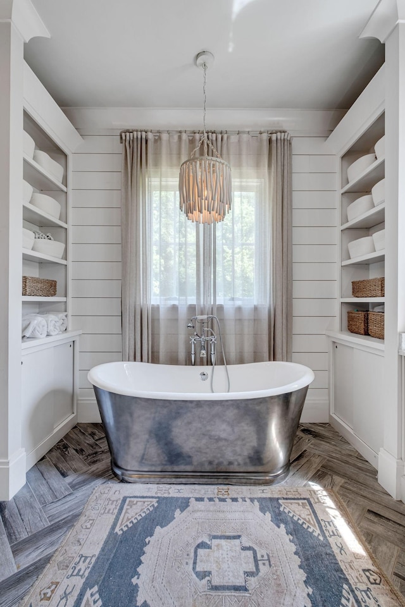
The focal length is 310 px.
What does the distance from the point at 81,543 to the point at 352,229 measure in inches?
111

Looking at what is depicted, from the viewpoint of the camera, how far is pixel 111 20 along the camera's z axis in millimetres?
1849

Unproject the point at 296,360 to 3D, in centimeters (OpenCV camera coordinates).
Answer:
(84, 51, 277)

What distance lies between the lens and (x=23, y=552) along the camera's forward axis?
4.42 ft

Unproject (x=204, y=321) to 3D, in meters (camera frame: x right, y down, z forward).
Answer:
(0.02, 0.15, 2.63)

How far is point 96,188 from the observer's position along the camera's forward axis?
2.75 m

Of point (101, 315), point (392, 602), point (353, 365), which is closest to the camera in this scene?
point (392, 602)

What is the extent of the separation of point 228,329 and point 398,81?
1946 millimetres

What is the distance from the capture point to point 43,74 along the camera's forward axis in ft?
7.57

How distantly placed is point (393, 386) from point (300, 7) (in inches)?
87.4

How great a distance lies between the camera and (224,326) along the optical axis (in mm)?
2676

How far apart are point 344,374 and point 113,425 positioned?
5.91 ft

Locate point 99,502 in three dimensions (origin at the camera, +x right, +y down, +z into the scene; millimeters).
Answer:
(-557, 1072, 1669)

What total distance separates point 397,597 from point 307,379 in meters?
0.98

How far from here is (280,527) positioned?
1.47m

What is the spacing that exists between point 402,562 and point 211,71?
119 inches

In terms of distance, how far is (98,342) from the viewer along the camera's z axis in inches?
109

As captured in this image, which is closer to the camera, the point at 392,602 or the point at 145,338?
the point at 392,602

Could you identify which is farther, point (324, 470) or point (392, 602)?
point (324, 470)

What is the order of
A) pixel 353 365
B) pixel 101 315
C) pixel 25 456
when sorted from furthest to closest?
pixel 101 315 > pixel 353 365 > pixel 25 456

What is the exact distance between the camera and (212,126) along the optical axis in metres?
2.70

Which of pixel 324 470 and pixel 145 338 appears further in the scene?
pixel 145 338

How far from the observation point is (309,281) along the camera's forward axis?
276cm
